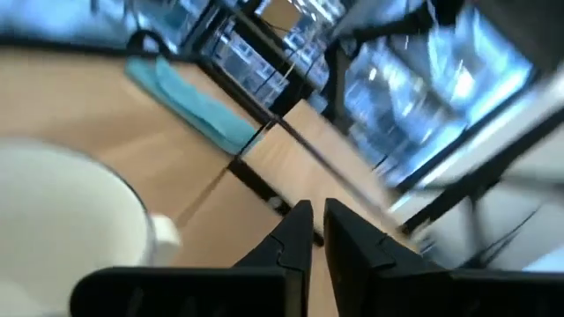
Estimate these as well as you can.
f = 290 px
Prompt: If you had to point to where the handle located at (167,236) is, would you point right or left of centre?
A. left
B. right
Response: A. left

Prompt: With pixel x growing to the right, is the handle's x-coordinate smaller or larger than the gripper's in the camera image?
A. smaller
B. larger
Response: A. smaller

